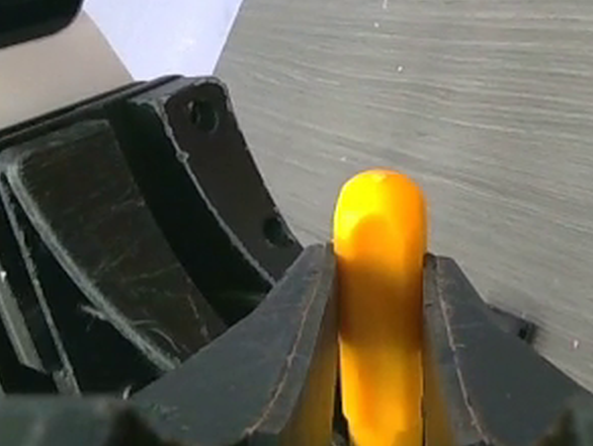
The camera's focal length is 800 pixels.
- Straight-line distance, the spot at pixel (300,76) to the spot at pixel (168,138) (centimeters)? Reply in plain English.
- Looks like 46.0 centimetres.
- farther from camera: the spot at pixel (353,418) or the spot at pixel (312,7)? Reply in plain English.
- The spot at pixel (312,7), I'd say.
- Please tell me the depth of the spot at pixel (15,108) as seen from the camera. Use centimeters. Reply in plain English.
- Approximately 18.3 centimetres.
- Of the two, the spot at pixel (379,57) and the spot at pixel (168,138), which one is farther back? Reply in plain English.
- The spot at pixel (379,57), it's more distant.
